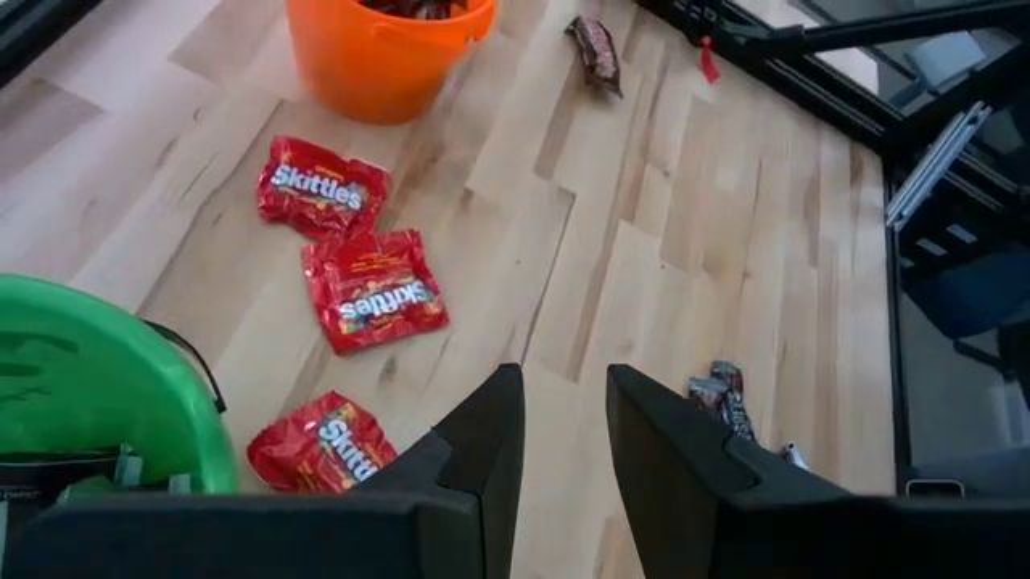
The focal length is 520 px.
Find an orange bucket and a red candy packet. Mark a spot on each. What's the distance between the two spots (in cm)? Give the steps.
Orange bucket: at (377, 58), depth: about 32.3 cm
Red candy packet: at (324, 190), depth: about 34.6 cm
Offset in the image plane: about 8.8 cm
Depth offset = 34.6 - 32.3 = 2.3 cm
Straight-line distance = sqrt(offset in the image plane^2 + depth offset^2) = sqrt(8.8^2 + 2.3^2) = 9.1 cm
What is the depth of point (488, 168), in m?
0.418
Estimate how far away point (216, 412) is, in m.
0.172
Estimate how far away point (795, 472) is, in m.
0.063
